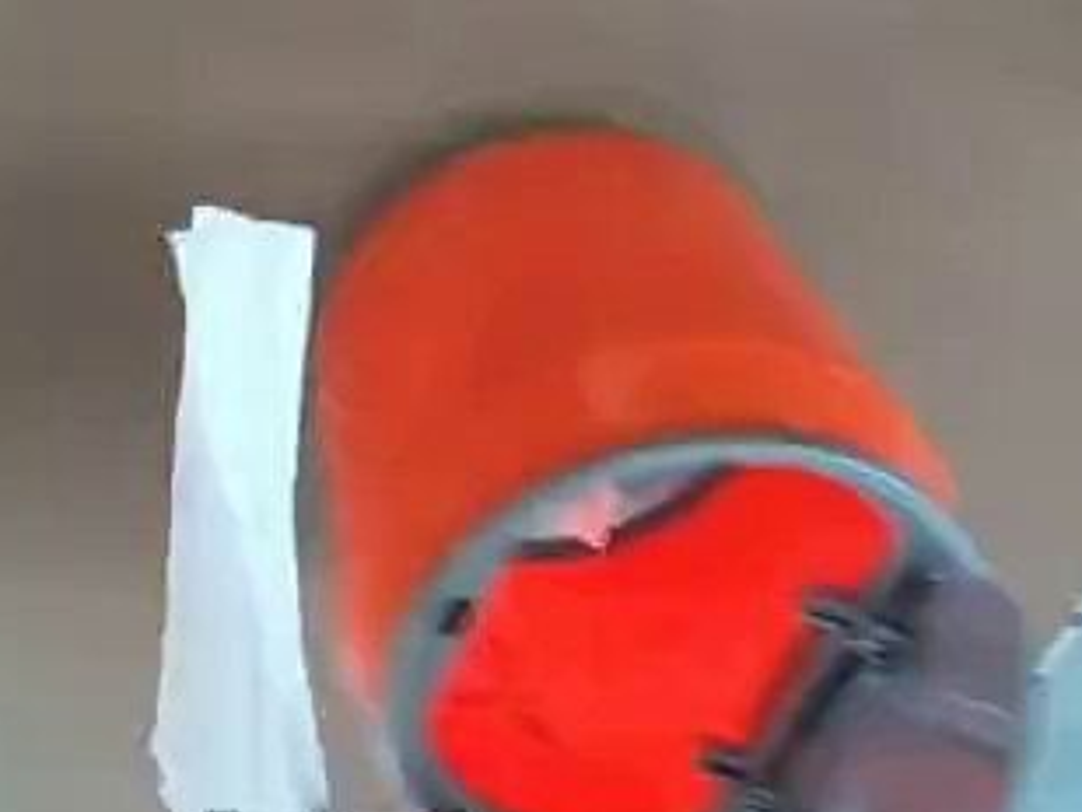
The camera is 18 inches above the table.
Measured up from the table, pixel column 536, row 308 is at 5 inches.
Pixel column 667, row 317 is 6 inches above the table.
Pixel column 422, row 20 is 0 inches above the table.
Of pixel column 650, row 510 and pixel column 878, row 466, pixel column 650, row 510 is lower.
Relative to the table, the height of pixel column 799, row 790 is 8 inches.
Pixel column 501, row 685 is 4 inches above the table.
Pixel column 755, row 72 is 0 inches above the table.
